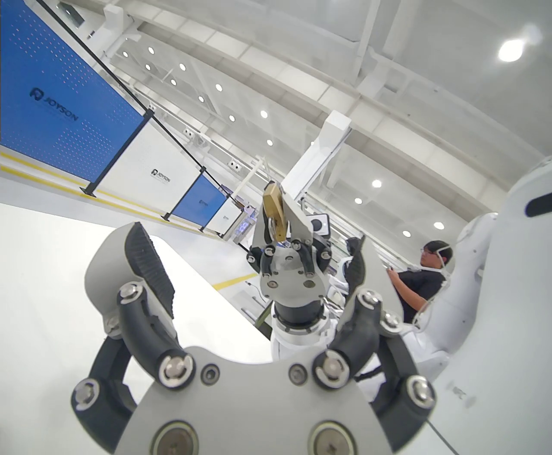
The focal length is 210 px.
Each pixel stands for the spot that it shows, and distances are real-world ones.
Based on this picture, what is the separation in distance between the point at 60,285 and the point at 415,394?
1.407 ft

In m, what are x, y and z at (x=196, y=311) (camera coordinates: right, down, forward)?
(-0.161, 0.205, 0.514)

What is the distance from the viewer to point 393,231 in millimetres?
6586

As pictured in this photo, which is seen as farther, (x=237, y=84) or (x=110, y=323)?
(x=237, y=84)

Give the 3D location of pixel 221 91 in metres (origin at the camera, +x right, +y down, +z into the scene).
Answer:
(-1.246, -4.435, 6.440)

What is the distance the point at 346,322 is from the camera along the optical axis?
87 mm

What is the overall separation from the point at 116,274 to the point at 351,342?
10.2 cm

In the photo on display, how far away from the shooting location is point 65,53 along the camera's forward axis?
1.365m

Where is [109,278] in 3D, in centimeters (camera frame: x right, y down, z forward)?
(-6.8, 2.2, 9.0)

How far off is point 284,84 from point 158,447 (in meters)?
6.869

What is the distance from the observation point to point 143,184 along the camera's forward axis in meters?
2.850

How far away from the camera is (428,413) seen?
0.209 ft

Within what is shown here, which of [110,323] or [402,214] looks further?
[402,214]

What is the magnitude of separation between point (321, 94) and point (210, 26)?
13.375ft

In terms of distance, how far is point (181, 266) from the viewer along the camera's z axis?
0.665m

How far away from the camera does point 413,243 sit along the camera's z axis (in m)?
6.353

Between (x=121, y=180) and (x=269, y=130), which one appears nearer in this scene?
(x=121, y=180)

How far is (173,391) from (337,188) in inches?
300.24

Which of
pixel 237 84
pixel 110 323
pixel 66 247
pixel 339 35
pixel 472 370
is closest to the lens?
pixel 110 323

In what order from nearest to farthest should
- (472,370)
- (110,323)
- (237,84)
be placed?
(110,323) < (472,370) < (237,84)

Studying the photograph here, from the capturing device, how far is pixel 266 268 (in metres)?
0.198

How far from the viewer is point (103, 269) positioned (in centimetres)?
9.1

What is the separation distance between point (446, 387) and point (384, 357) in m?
0.333
